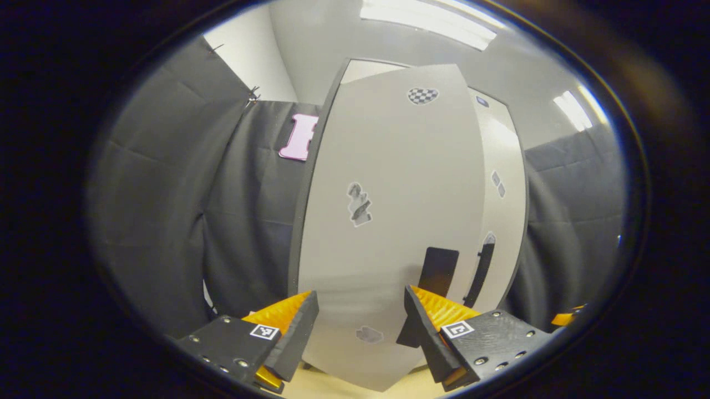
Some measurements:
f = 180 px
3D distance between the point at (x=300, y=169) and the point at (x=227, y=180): 396 mm
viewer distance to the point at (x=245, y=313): 644 mm
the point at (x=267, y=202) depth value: 777 mm
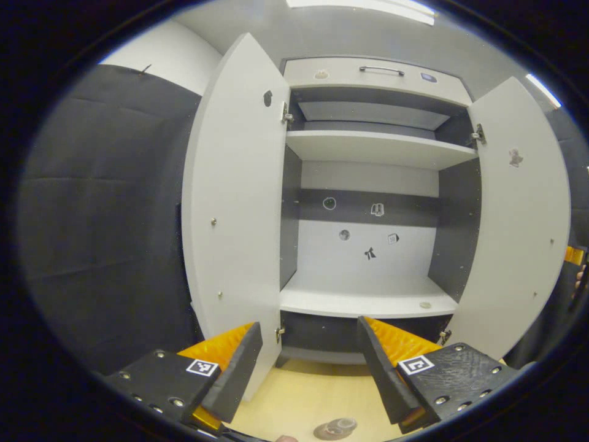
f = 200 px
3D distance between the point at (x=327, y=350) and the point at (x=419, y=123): 894 mm
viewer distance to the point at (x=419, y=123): 498 mm
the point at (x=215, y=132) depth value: 193 mm
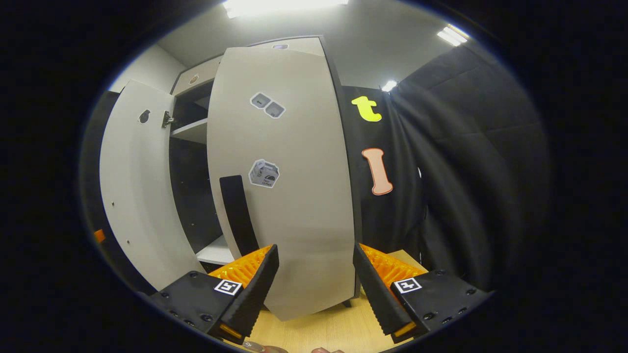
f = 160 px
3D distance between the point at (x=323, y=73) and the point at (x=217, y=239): 753 mm
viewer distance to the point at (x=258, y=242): 285 mm
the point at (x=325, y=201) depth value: 299 mm
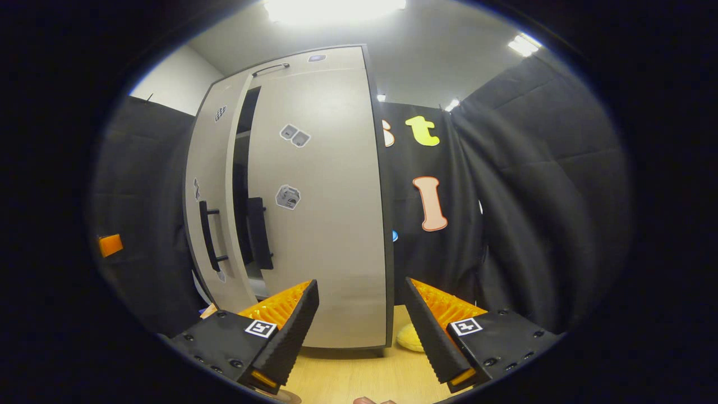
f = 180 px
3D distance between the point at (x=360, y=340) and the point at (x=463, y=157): 1192 mm
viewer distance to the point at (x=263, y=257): 258 mm
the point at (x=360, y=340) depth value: 321 mm
